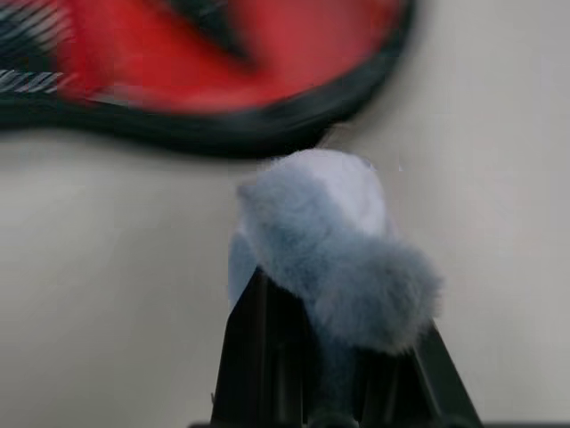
dist the spot at pixel <317, 380> to the spot at pixel <337, 257>? Give it in centimeters. Reply in plain English.
It comes to 2.3 centimeters.
how far apart the pale plush ball @ <329, 241> and the spot at pixel <260, 225>
Give it in centimeters. Reply in plain English.
Around 1.3 centimeters, point to point.
Depth to the pale plush ball @ <329, 241>, please. Give it in centimeters. Reply in plain English.
6.1 centimeters from the camera.
What distance separates the spot at pixel <317, 310> from the spot at pixel <186, 19>? Give it in centimeters. Reply in plain English.
Best guess: 16.7 centimeters.
Need depth of the spot at pixel <317, 310> from the camera. Give it in centimeters. Reply in plain English.
Depth: 6.1 centimeters.
Camera-to-spot at pixel <351, 415> range? Give it in centimeters. Reply in plain English.
It's 6.3 centimeters away.
The spot at pixel <186, 19> — depth? Give it in centimeters. Reply in plain English.
Depth: 17.2 centimeters.
